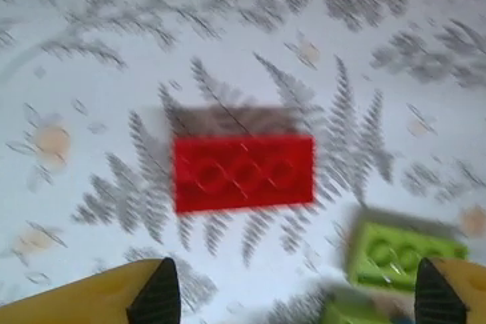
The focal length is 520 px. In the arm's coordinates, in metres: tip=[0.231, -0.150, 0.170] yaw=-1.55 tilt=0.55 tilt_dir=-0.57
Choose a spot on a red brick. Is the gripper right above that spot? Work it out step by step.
Red brick: pixel (244, 172)
Going straight down, the gripper lands at: (193, 174)
Error right in the image ≈ 0.023 m
Error up in the image ≈ 0.000 m
Image right, in the arm's axes = (cos(yaw), sin(yaw)) = (cos(-1.55), sin(-1.55)) = (0.021, -1.000)
Image up, in the arm's axes = (-sin(yaw), cos(yaw)) = (1.000, 0.021)
Move = error right × image right + error up × image up = 0.023 × (0.021, -1.000) + 0.000 × (1.000, 0.021) = (0.000, -0.023) m
Goal = tip + move = (0.231, -0.150) + (0.000, -0.023) = (0.231, -0.173) m
Distance to move = √(0.000² + (-0.023)²) = 0.023 m
Lined up (within 0.02 m)? 0.023 ≥ 0.02, so no
